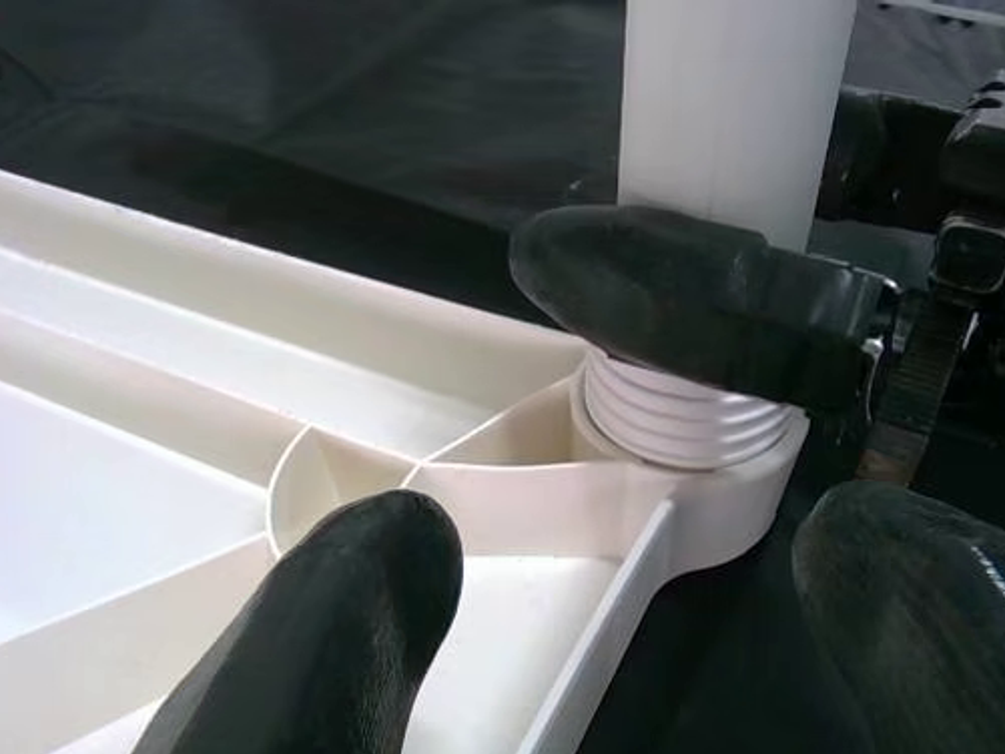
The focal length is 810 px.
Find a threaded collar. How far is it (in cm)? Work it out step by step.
Location: (685, 416)
Opposite edges: (585, 396), (768, 448)
Apparent size = sqrt((768 - 585)^2 + (448 - 396)^2) = 190 px
True size: about 3.8 cm
Depth = focal length * true size / apparent size = 810 * 3.8 / 190 = 16.2 cm
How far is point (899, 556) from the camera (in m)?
0.078
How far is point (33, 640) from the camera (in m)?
0.141
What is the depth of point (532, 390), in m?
0.199
